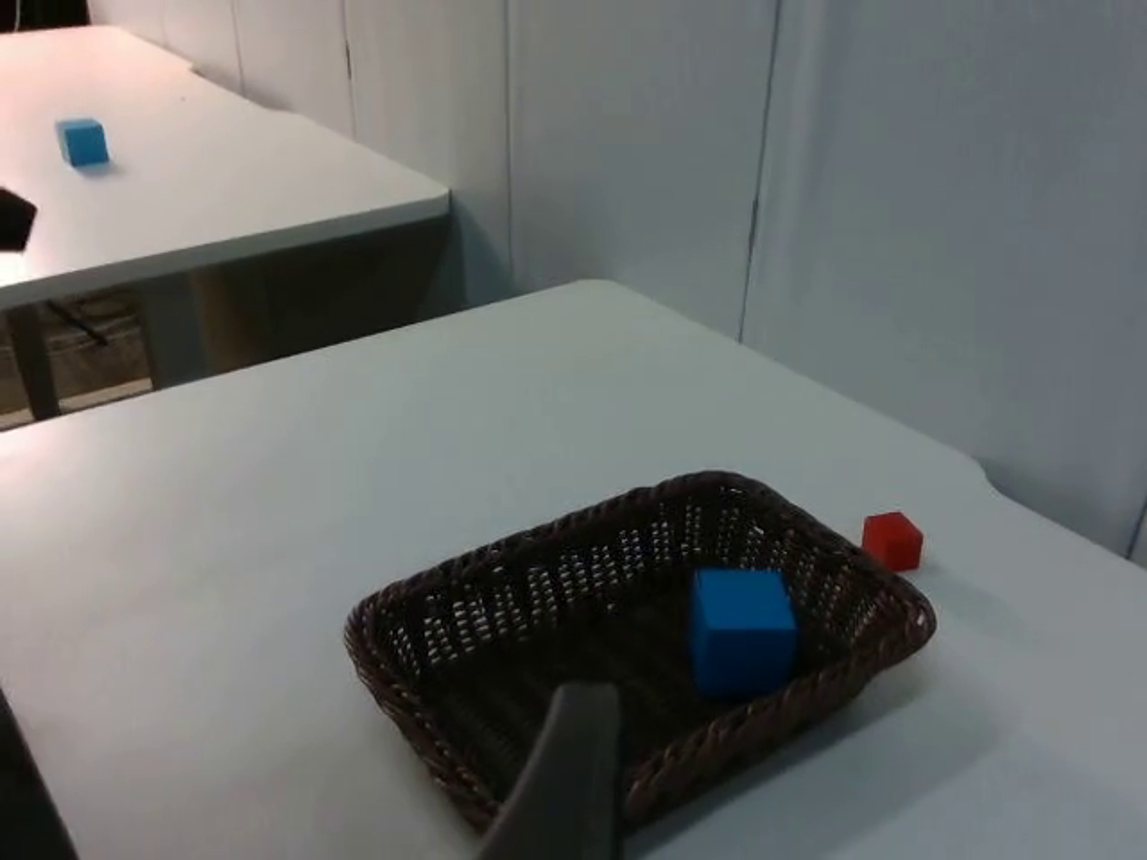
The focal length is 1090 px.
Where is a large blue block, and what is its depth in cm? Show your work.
Location: (744, 629)
Edges: (690, 634), (798, 634)
Apparent size = 798 - 690 = 108 px
Actual size ≈ 5.9 cm
Depth = focal length × actual size / apparent size = 1090 × 5.9 / 108 = 59.5 cm
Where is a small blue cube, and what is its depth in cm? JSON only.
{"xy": [81, 138], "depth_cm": 142.5}
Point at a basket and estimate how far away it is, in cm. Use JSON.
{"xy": [450, 619], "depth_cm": 61.8}
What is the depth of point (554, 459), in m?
0.853
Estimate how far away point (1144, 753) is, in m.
0.611
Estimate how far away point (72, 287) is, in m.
1.143
